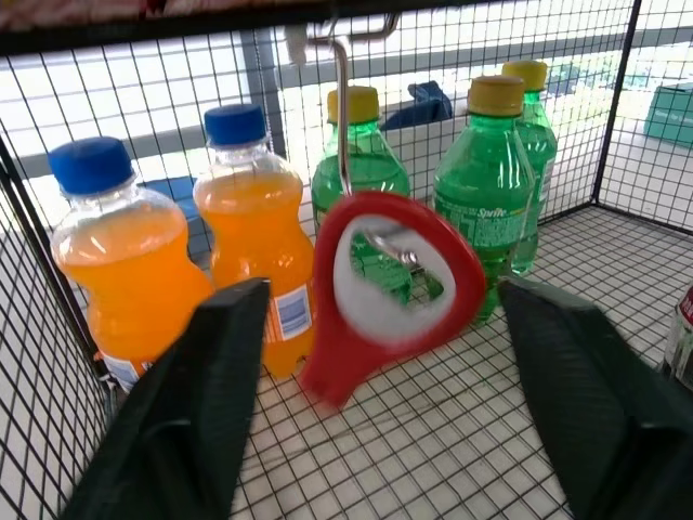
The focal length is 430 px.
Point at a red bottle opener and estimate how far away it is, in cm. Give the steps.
Location: (366, 330)
Opposite edges: (315, 294), (476, 312)
Size in the image = sqrt((476 - 315)**2 + (312 - 294)**2) = 162 px
Physical size ~ 4.5 cm
Depth = focal length * physical size / size in the image = 430 * 4.5 / 162 = 11.9 cm
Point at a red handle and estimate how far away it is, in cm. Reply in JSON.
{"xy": [344, 356], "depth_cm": 13.2}
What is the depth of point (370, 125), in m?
0.25
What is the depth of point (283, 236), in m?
0.23
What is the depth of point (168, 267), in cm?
19.7
